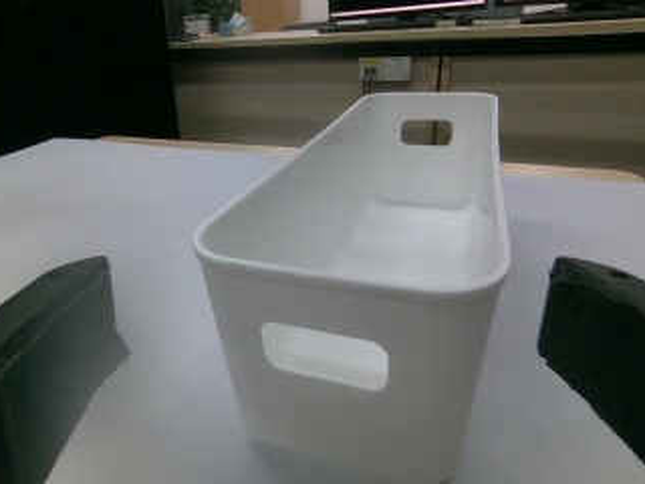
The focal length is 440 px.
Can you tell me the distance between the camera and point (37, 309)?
64mm

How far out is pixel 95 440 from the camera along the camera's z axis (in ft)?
0.612

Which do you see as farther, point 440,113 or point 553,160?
point 553,160

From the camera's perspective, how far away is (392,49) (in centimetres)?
114.7

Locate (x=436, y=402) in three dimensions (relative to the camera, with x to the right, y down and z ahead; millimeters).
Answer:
(34, 48, 135)

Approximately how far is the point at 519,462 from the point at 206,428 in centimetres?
13.0

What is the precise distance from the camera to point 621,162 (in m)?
1.428

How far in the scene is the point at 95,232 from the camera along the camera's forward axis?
0.369m

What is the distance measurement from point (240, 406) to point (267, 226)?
77 mm

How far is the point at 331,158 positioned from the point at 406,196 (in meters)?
0.130

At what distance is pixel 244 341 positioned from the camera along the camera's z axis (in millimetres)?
149

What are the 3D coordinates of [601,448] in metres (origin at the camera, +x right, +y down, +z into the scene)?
(0.112, 0.084, 0.186)

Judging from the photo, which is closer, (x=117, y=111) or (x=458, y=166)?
(x=458, y=166)

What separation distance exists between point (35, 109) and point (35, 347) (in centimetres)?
180.2

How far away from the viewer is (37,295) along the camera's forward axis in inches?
2.69

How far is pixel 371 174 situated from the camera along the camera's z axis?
0.378 meters

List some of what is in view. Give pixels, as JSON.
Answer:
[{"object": "empty bin", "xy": [353, 275]}]

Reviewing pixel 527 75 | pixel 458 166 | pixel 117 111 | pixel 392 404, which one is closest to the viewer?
pixel 392 404
